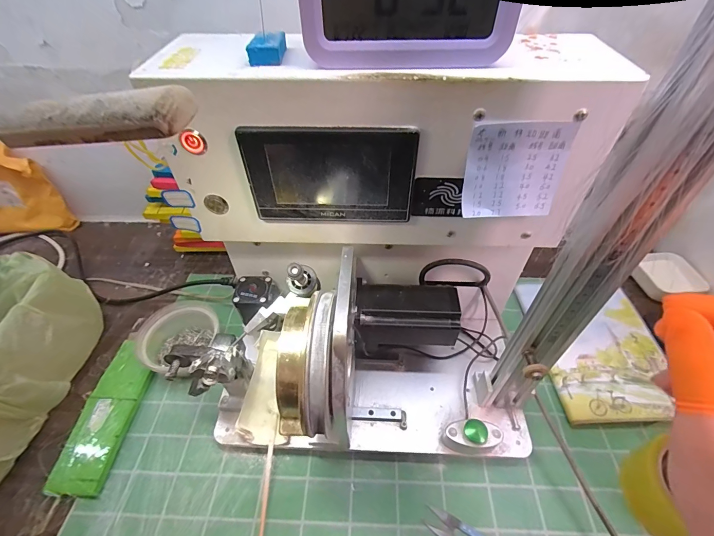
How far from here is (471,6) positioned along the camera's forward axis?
0.719 feet

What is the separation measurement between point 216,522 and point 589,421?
0.420 meters

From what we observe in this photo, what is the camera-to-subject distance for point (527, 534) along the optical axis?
34.1cm

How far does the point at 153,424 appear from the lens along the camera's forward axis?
42.4 cm

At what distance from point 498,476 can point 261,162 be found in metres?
0.396

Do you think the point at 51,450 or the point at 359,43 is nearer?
the point at 359,43

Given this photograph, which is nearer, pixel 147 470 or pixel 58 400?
pixel 147 470

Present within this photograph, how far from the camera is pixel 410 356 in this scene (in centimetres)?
45.7

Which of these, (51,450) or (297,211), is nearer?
(297,211)

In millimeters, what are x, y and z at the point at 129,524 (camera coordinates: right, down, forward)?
(-230, 260, 355)

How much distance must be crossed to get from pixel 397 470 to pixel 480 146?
33.7 cm

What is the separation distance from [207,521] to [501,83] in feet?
1.542

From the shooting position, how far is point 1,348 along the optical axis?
38.0 cm

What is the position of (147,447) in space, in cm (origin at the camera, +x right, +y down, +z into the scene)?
(-24.3, 20.7, 40.5)

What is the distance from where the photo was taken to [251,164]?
0.931ft

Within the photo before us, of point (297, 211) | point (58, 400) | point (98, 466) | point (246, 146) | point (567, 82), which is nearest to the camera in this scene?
point (567, 82)

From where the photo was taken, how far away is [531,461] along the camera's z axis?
38.6cm

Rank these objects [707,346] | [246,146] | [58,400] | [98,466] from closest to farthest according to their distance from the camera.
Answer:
[707,346]
[246,146]
[98,466]
[58,400]

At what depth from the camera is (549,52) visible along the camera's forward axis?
26.3cm

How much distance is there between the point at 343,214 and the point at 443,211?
0.089 m

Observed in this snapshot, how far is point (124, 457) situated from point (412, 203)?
427 mm

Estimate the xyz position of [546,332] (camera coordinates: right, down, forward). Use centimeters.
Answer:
(15.6, 5.3, 28.8)

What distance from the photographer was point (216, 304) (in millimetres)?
540
